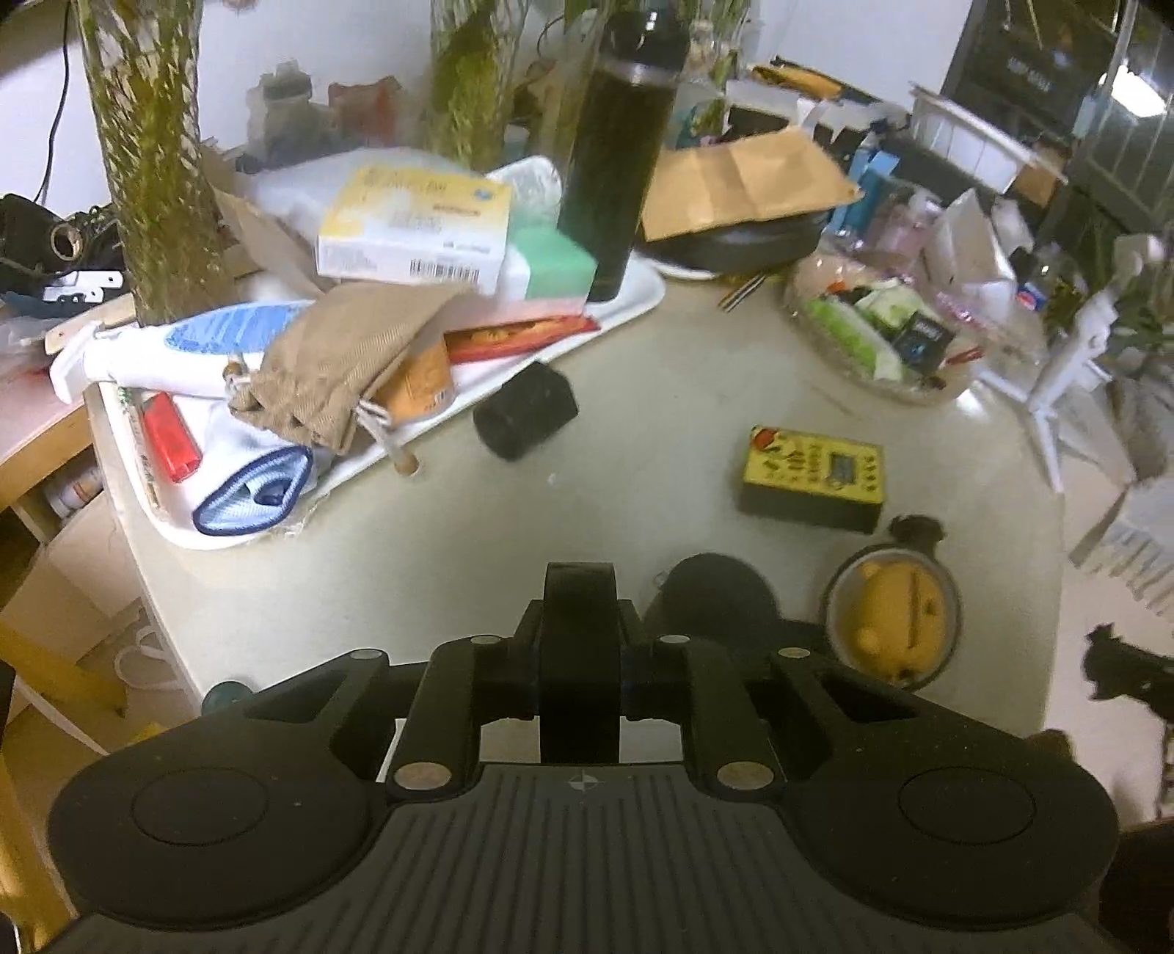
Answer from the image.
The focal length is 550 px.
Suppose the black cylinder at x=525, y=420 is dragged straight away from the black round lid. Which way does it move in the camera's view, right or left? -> Left
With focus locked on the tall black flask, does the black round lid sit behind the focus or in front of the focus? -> In front of the focus
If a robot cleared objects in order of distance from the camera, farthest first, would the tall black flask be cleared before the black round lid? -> Yes
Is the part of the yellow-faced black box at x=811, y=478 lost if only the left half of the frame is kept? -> Yes
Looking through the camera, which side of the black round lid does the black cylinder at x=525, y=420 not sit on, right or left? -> Right
